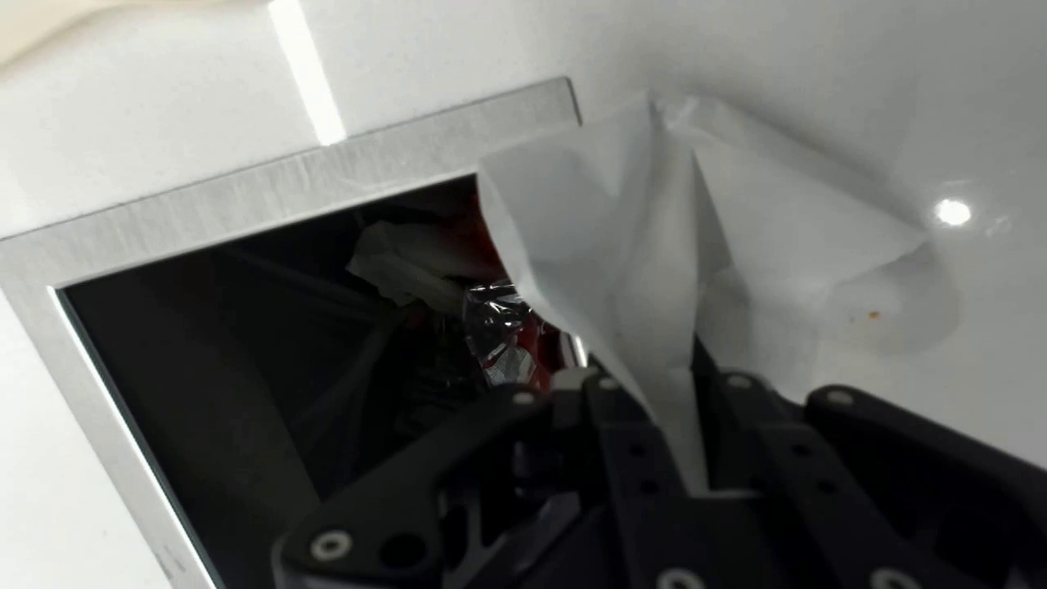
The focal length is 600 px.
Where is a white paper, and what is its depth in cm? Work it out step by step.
Position in the image: (677, 226)
Opposite edges: (579, 335), (789, 140)
Apparent size = √((789 − 579)² + (335 − 140)²) = 287 px
Real size ≈ 7.6 cm
Depth = focal length × real size / apparent size = 600 × 7.6 / 287 = 15.9 cm
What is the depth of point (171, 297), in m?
0.220
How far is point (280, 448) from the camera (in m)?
0.279
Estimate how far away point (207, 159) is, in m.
0.174
